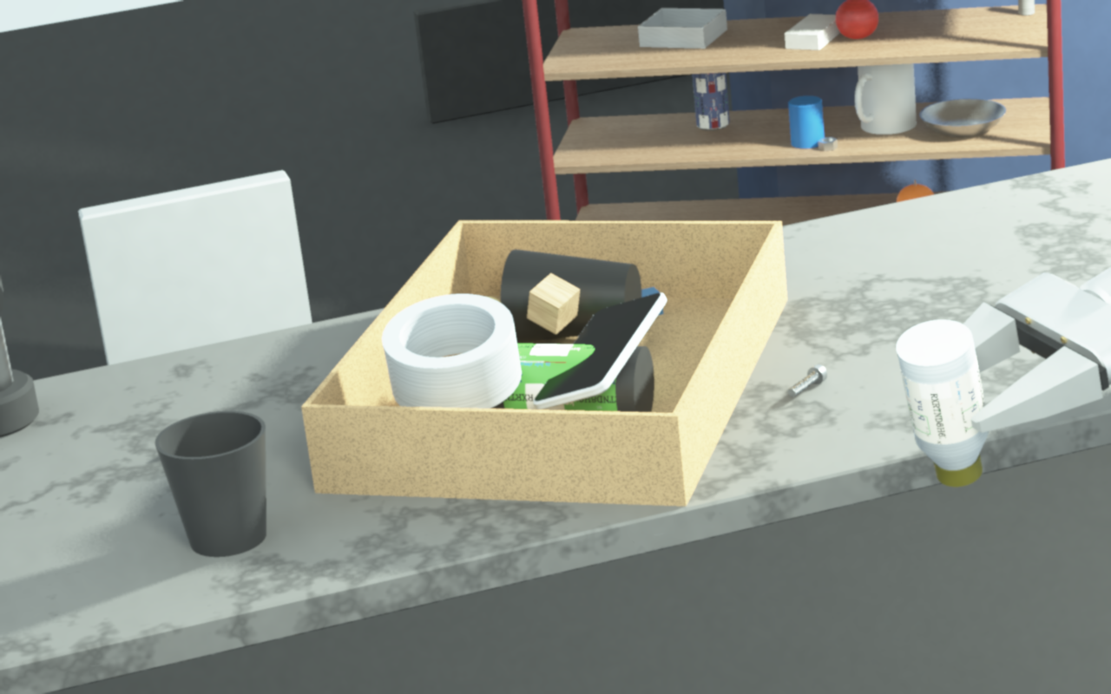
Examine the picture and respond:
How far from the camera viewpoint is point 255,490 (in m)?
1.86

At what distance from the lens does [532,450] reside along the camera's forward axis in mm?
1889

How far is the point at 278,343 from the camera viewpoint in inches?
88.67

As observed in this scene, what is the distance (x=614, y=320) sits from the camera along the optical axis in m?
2.03

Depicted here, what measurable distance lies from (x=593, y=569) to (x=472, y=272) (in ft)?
3.64

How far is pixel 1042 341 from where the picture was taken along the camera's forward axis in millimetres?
1608

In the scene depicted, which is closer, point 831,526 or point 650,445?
point 650,445

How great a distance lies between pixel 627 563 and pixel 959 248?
3.757ft

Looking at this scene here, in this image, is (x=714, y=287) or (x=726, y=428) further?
(x=714, y=287)

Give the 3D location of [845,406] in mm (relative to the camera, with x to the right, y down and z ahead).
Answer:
(234, 48, 2005)

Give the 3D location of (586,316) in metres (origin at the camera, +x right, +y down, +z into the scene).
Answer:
(0.026, -0.026, 2.131)

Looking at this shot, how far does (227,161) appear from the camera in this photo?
510.2 centimetres

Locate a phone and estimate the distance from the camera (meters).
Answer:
(608, 353), 1.970 meters

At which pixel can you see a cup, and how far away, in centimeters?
(218,480), 183.9 centimeters

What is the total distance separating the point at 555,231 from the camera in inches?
88.63

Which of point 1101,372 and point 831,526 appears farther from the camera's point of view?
point 831,526

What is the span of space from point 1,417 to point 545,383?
1.579 ft

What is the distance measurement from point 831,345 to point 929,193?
72.48 inches

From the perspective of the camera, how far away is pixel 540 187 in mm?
4757
